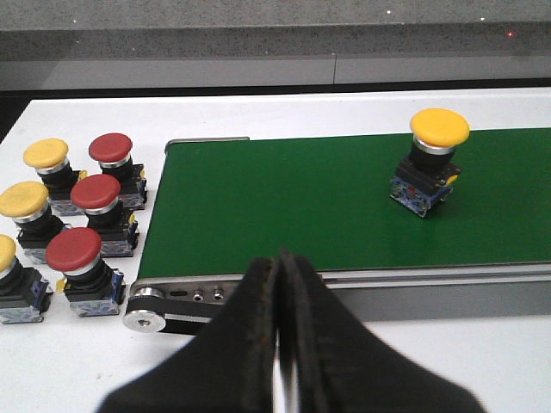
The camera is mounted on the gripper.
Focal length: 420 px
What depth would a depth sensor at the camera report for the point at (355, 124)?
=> 20.9 inches
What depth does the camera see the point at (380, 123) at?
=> 20.9 inches
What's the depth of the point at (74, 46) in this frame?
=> 21.0 inches
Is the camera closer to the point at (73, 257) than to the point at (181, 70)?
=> yes
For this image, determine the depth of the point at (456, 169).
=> 12.0 inches
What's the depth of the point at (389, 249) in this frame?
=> 12.0 inches
